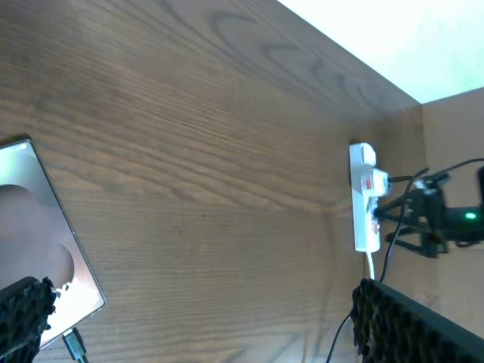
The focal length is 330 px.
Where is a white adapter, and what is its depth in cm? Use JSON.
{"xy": [370, 186], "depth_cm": 59.8}
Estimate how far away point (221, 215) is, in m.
0.416
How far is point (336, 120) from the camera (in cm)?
63.2
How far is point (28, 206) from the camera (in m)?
0.270
